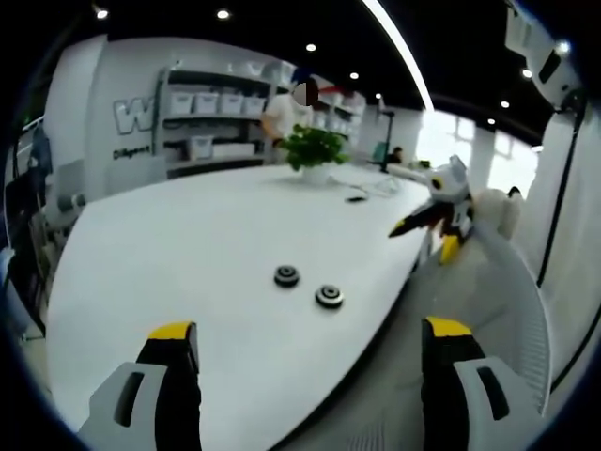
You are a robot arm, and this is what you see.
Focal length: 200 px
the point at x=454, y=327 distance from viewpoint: 7 centimetres.
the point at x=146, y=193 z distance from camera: 71 centimetres.
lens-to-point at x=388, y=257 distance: 44 centimetres.
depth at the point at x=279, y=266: 35 centimetres.
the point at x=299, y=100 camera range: 146 centimetres.
